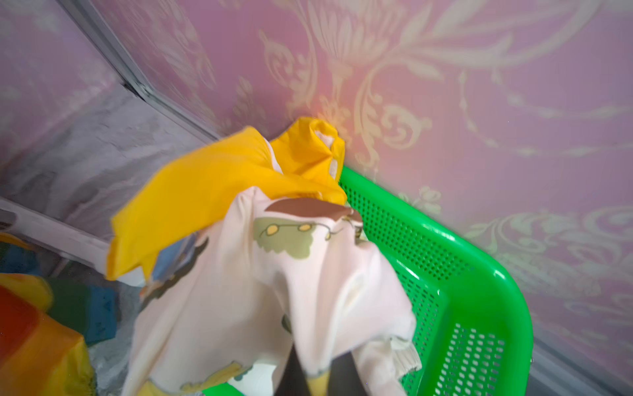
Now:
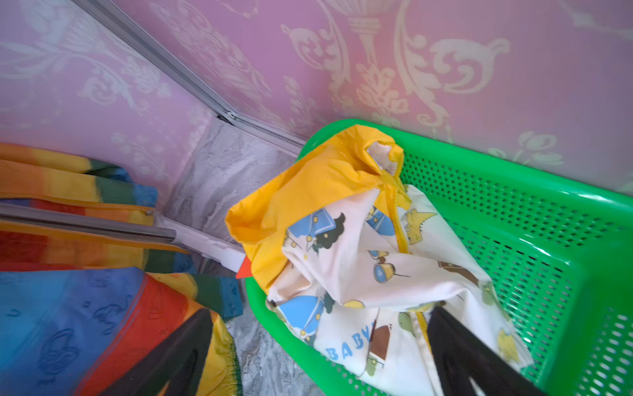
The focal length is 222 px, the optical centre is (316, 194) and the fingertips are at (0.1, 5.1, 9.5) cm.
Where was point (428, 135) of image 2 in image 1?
[359, 172]
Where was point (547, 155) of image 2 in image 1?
[433, 205]
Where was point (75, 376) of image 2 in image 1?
out of view
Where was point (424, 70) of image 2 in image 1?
[373, 120]
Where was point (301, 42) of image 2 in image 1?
[274, 55]
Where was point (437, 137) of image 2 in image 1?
[365, 175]
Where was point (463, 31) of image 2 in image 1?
[409, 103]
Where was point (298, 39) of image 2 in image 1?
[273, 51]
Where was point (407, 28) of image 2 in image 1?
[372, 86]
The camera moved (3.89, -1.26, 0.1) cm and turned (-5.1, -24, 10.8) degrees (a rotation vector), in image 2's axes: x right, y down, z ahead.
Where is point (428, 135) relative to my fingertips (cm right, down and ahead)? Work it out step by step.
Same point in image 1: (359, 172)
Lens distortion: small
With the camera's turn undone = (359, 172) rotated by (5.1, 24, -10.8) degrees = (464, 126)
Parallax in x = 464 − 428 = 36 px
Pixels from centre = 464 − 316 = 148 px
Depth = (focal length × move right − pixels from centre × move ahead) ÷ parallax = (222 × 3.89 − 148 × 0.1) ÷ 36 = (863.58 − 14.8) ÷ 36 = 848.78 ÷ 36 = 23.6 cm
Right of the camera ≈ 11.9 cm
Down from the camera ≈ -5.9 cm
From the fingertips = (right, down, depth) − fingertips = (11.9, -5.9, 23.6) − (0.1, 5.1, 9.5) = (11.8, -11.0, 14.1) cm
Would closing now pinch that exact spot? no
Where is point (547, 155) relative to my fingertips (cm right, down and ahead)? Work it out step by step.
Same point in image 1: (433, 205)
Lens distortion: small
With the camera's turn undone = (433, 205) rotated by (5.1, 24, -10.8) degrees = (596, 142)
Parallax in x = 596 − 547 = 49 px
Pixels from centre = 596 − 316 = 280 px
Depth = (focal length × move right − pixels from centre × move ahead) ÷ parallax = (222 × 3.89 − 280 × 0.1) ÷ 49 = (863.58 − 28) ÷ 49 = 835.58 ÷ 49 = 17.1 cm
Right of the camera ≈ 17.8 cm
Down from the camera ≈ -2.8 cm
From the fingertips = (right, down, depth) − fingertips = (17.8, -2.8, 17.1) − (0.1, 5.1, 9.5) = (17.7, -7.9, 7.6) cm
Would closing now pinch that exact spot? no
